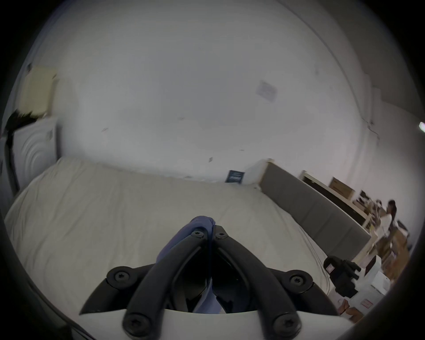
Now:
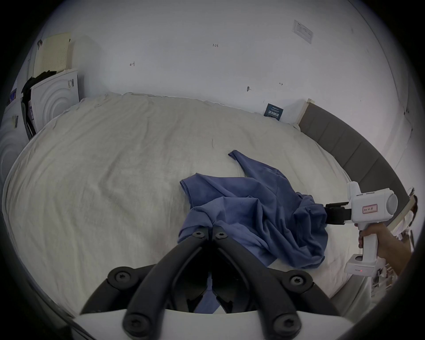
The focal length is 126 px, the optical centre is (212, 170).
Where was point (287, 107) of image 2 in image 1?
[248, 169]
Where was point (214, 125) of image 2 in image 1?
[176, 220]
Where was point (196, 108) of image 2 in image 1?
[161, 193]
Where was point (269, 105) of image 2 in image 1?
[230, 171]
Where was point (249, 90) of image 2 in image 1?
[212, 161]
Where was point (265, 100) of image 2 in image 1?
[227, 167]
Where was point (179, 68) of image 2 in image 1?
[146, 142]
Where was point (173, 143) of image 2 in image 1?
[146, 250]
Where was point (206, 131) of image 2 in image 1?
[170, 231]
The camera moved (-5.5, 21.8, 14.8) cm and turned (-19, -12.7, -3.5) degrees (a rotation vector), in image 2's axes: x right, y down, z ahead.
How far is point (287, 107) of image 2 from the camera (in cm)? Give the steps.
Match in image 1: (248, 169)
Lens distortion: too large to triangulate
Estimated depth ~ 96.7 cm
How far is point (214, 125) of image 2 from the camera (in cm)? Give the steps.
Match in image 1: (176, 220)
Lens distortion: too large to triangulate
Estimated depth ~ 49.4 cm
